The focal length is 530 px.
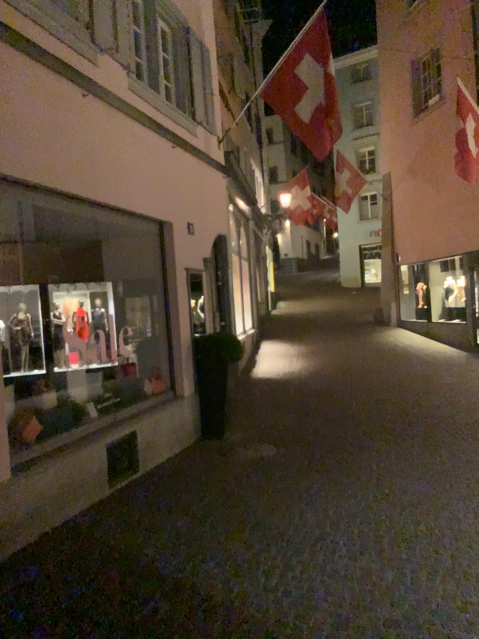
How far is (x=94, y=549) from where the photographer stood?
3713 millimetres

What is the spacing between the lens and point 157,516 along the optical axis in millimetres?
4277

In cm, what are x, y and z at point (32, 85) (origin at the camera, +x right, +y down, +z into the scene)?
(-158, -175, 411)

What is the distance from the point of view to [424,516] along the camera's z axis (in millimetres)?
4430

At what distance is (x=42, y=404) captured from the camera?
4.58 m

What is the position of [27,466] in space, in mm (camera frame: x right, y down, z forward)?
(-1538, 1124, 3900)

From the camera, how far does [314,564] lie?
358cm

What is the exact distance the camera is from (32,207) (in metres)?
4.39

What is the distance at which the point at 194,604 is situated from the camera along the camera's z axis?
3061 millimetres

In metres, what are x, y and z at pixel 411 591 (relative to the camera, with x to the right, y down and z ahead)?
(1.07, 1.72, 3.29)

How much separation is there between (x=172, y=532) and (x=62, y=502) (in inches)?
36.7

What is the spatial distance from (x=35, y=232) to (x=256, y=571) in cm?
328

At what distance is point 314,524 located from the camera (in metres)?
4.20

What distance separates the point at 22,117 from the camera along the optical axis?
3.99 meters
